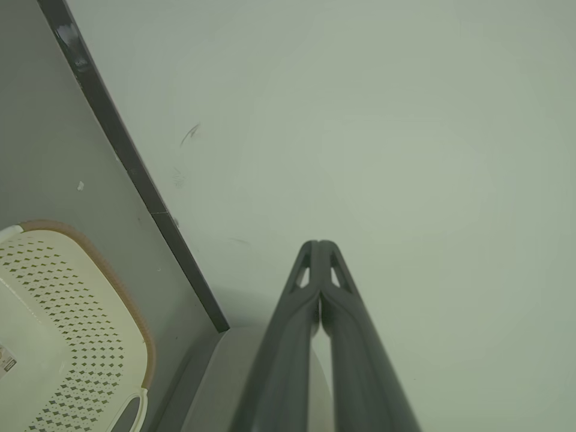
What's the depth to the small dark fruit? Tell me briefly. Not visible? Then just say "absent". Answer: absent
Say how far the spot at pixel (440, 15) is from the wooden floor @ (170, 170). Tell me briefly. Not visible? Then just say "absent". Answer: absent
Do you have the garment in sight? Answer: no
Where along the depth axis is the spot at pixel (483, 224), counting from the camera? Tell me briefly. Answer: The depth at the spot at pixel (483, 224) is 0.498 meters.
